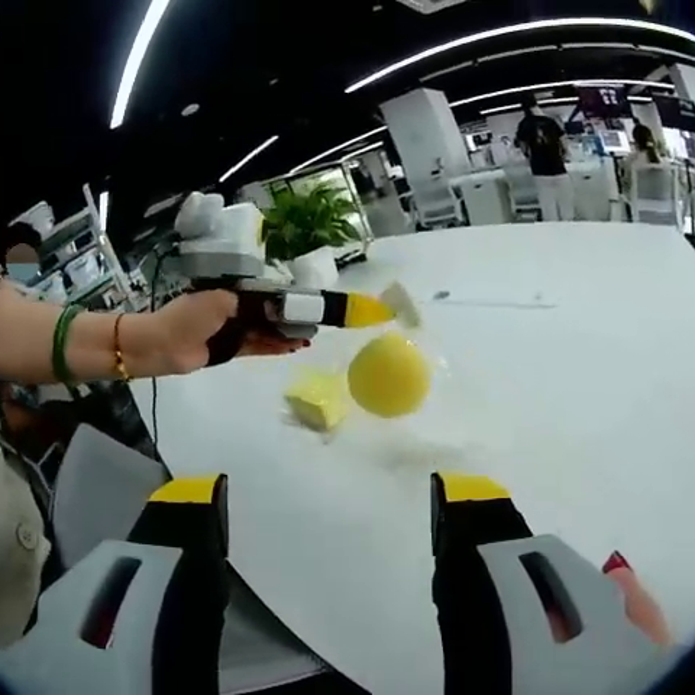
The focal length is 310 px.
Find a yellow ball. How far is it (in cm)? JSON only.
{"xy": [388, 375], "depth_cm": 26.6}
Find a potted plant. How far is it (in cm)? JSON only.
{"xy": [304, 223], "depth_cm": 84.5}
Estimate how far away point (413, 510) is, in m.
0.26
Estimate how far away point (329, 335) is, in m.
0.66
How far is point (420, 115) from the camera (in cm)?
402.8
